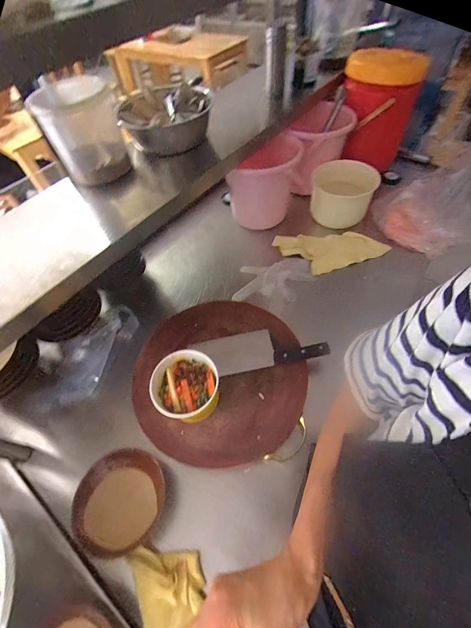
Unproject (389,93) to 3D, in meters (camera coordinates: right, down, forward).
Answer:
(0.575, -0.822, 1.073)

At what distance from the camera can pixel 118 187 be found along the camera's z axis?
682mm

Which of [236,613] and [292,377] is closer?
[236,613]

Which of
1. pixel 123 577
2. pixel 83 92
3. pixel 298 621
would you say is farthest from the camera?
pixel 83 92

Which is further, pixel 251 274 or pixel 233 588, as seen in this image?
pixel 251 274

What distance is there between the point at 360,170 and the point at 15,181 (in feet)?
7.828

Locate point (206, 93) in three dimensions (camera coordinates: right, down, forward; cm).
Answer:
(-7.0, -53.4, 69.9)

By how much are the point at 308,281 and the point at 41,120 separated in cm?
71.5

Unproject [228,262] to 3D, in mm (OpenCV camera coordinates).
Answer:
(-25, -188, 1046)

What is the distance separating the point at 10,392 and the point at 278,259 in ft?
2.648

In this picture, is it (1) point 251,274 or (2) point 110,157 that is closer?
(2) point 110,157

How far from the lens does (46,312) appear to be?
2.355 feet

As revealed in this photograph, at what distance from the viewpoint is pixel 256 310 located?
73.3cm

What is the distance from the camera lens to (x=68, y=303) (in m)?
0.754

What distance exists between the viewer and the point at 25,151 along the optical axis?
1.771 m

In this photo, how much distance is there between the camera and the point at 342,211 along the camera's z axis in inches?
42.65

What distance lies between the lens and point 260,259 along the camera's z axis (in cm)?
103.2

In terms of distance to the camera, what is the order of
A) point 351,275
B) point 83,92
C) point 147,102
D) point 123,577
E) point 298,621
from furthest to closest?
1. point 351,275
2. point 147,102
3. point 83,92
4. point 123,577
5. point 298,621

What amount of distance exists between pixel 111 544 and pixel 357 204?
3.765ft

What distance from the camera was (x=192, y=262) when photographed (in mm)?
1016

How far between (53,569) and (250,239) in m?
0.979

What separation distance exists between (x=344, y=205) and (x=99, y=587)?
1193 mm

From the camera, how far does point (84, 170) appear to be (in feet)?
2.114
